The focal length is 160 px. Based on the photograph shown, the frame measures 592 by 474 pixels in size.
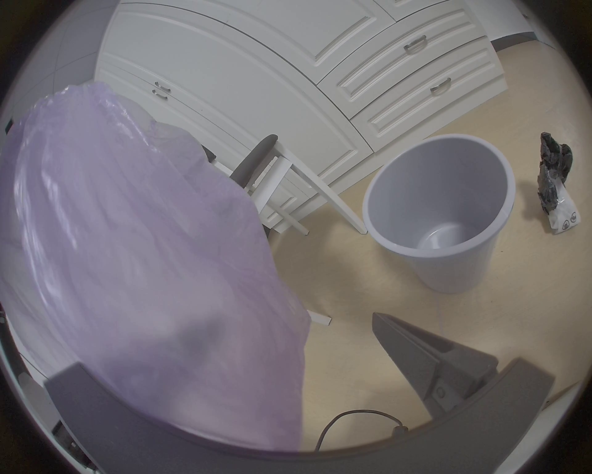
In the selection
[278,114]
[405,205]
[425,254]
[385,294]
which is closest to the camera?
[425,254]

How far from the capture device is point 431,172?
241 millimetres

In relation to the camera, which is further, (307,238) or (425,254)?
(307,238)

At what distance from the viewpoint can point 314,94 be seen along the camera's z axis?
1.545 feet

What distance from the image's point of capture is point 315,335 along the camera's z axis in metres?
0.470

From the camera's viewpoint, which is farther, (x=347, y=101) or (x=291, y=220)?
(x=291, y=220)

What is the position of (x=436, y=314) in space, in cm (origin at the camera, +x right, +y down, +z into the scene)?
(29.8, 16.4, 25.1)

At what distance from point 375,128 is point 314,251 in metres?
0.589

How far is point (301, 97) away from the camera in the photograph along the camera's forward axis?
0.486 meters

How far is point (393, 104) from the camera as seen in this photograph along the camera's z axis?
0.437 metres

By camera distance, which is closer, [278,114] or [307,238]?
[278,114]

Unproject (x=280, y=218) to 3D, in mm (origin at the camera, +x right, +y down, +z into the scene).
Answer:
(-104, -126, 1037)

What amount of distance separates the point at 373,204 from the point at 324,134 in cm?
49.0

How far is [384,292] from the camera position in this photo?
0.380m

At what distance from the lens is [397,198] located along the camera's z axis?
290mm

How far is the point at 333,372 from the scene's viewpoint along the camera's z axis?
35.2 cm

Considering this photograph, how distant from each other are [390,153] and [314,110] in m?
0.374

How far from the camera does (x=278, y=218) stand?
3.408 ft

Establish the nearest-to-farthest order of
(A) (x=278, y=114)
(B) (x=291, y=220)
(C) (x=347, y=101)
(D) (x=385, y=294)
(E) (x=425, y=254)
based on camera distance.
(E) (x=425, y=254) → (D) (x=385, y=294) → (C) (x=347, y=101) → (A) (x=278, y=114) → (B) (x=291, y=220)

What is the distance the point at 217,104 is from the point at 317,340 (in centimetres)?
99.0

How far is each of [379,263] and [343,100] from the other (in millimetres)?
587

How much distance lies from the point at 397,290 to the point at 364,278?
0.111 metres

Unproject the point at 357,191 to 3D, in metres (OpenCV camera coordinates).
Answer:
(0.291, -0.218, 0.714)
